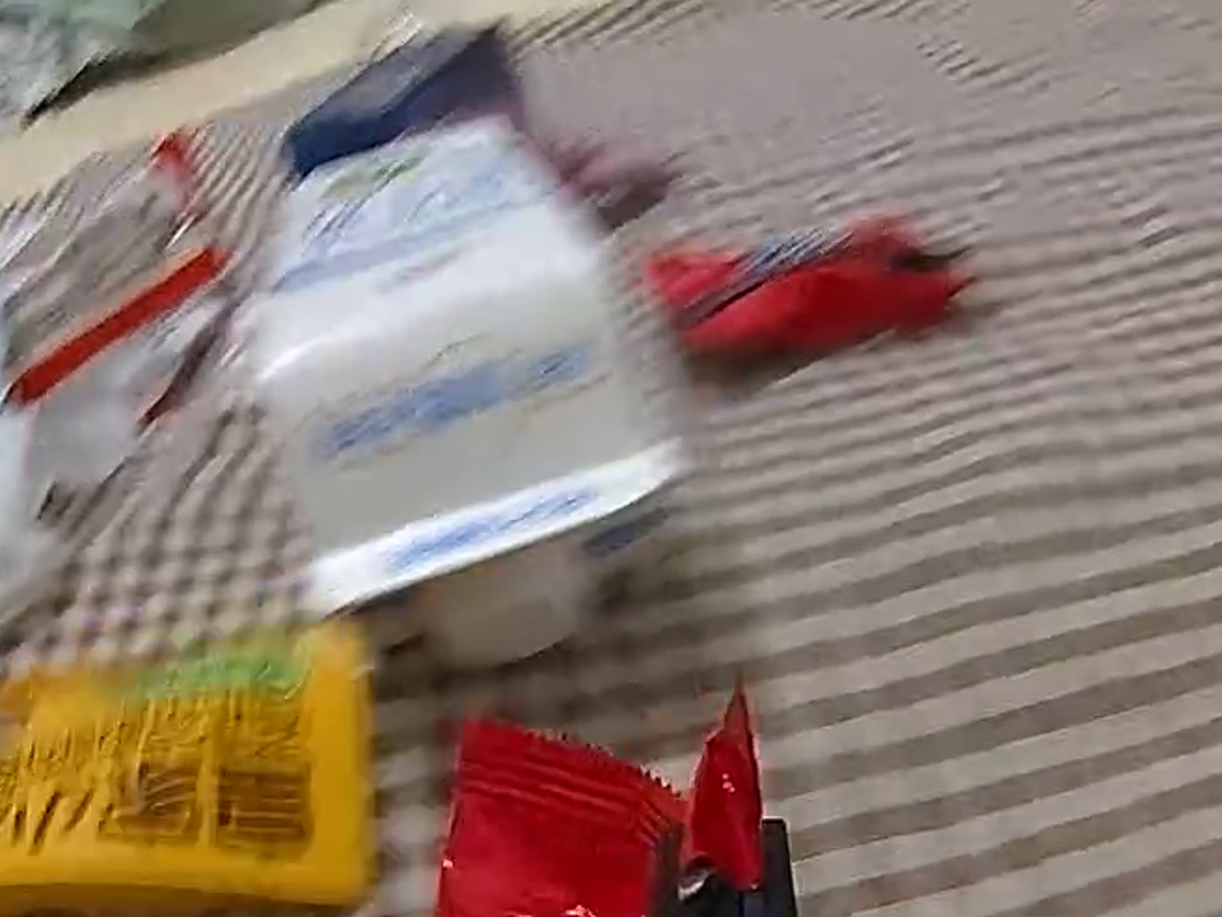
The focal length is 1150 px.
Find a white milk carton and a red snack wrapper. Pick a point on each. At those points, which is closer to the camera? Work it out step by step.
White milk carton: at (448, 349), depth ≈ 22.9 cm
Red snack wrapper: at (561, 828), depth ≈ 17.8 cm
Compare the depths: 17.8 < 22.9
Answer: red snack wrapper
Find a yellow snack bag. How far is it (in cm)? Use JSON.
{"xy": [198, 778], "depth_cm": 21.4}
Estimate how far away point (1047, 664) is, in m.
0.226
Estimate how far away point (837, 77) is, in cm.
51.4
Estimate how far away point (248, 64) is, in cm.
87.9
